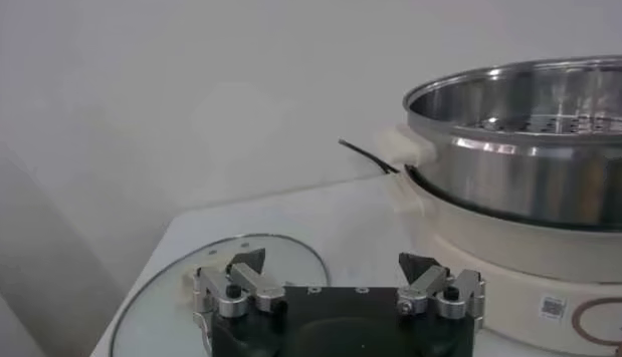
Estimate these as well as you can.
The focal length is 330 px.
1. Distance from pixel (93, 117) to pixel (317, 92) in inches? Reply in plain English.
Best guess: 15.6in.
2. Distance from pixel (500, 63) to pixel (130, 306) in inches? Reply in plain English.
Best guess: 28.5in.
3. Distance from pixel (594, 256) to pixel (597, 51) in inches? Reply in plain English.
Best guess: 22.4in.
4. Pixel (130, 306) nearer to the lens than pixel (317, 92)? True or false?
true
